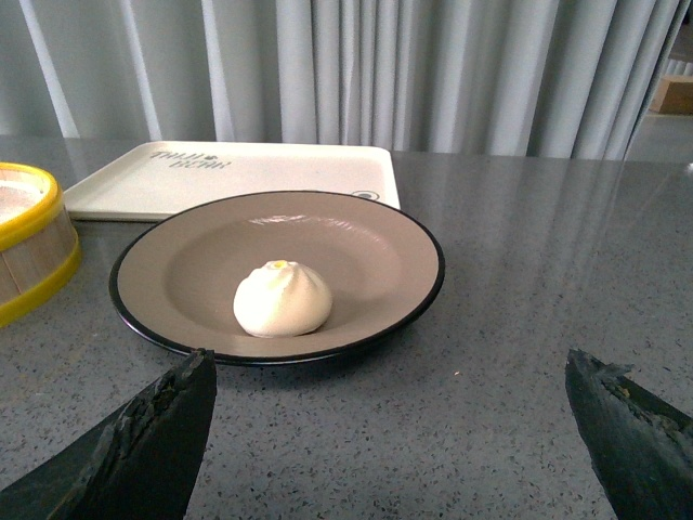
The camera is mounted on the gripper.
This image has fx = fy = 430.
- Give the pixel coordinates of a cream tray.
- x=272, y=174
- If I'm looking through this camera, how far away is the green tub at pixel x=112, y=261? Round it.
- Green tub not found
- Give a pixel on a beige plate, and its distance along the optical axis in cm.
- x=357, y=255, 35cm
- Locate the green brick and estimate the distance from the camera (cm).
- Green brick not found
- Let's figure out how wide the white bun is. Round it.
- 6cm
